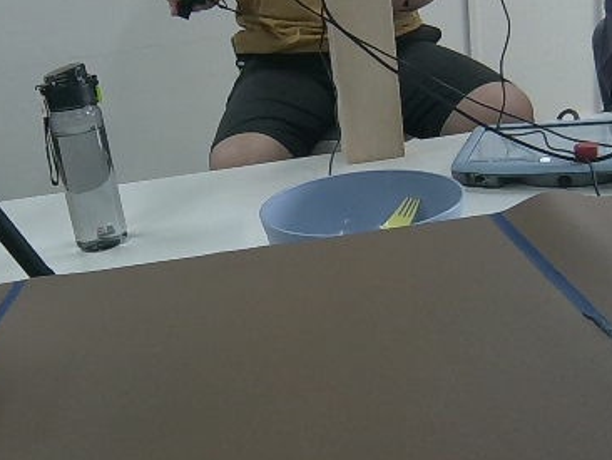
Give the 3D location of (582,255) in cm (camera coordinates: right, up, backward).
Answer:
(19.4, -1.8, -55.4)

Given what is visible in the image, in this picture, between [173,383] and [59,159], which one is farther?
[59,159]

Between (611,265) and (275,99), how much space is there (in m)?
1.009

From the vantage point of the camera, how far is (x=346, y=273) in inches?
22.60

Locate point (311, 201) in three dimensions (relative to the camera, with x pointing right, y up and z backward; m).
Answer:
(0.006, 0.030, -0.812)

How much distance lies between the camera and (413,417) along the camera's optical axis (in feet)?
1.293

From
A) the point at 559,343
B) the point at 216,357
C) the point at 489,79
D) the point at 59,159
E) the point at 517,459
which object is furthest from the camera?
the point at 489,79

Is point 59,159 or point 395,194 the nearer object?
point 395,194

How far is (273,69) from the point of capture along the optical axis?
5.096 ft

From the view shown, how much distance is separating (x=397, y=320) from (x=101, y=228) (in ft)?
1.950

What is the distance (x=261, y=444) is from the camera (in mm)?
387

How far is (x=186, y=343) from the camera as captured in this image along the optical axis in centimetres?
50.1

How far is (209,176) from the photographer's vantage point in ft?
4.180

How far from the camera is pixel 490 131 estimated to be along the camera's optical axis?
3.900 feet

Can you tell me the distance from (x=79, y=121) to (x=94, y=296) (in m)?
0.411

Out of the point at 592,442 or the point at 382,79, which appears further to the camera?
the point at 382,79

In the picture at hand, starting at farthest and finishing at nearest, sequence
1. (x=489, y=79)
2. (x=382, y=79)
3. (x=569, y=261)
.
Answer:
(x=489, y=79) > (x=382, y=79) > (x=569, y=261)

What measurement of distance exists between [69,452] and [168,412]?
56 millimetres

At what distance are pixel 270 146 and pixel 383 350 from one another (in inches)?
36.50

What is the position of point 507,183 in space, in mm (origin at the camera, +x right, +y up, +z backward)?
(261, 61, -1021)

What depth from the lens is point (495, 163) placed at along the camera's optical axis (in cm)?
103.9

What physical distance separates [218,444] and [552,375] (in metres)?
0.179

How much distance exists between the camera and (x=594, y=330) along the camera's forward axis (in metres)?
0.456
